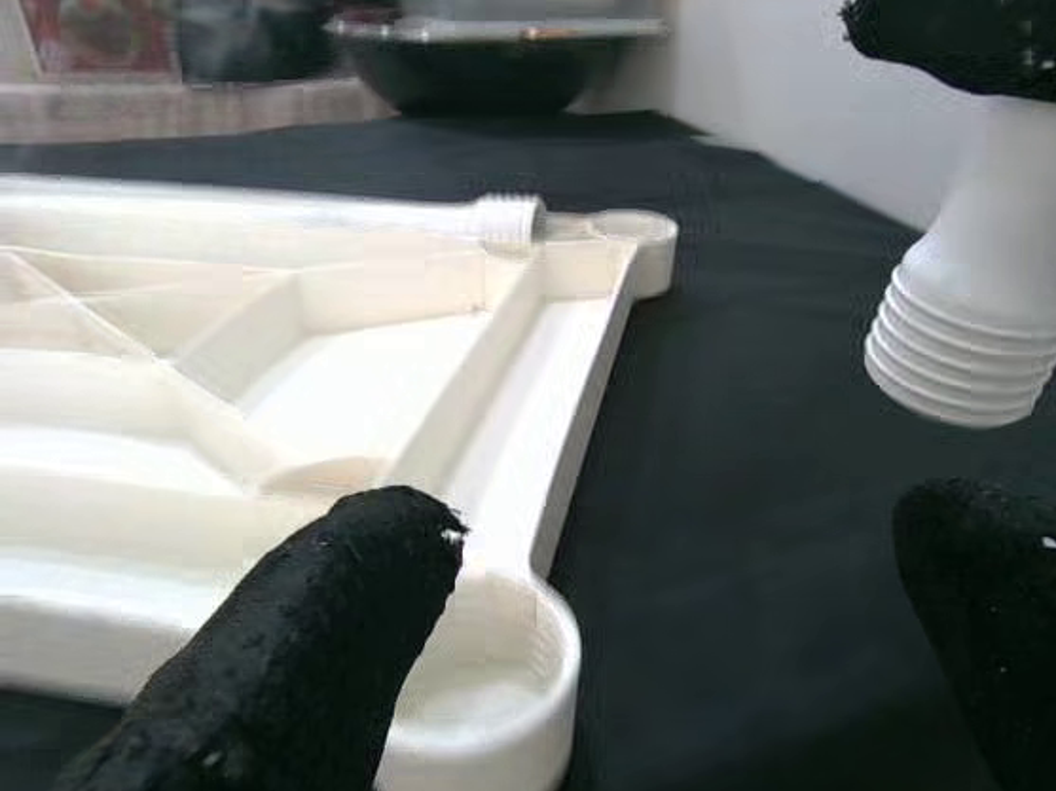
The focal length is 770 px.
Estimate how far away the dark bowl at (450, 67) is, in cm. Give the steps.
Physical size ≈ 28.9 cm
Edges: (348, 55), (587, 85)
Apparent size = √((587 − 348)² + (85 − 55)²) = 241 px
Depth = focal length × physical size / apparent size = 770 × 28.9 / 241 = 92.3 cm
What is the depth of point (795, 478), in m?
0.307
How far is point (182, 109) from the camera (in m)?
0.998
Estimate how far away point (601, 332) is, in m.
0.339
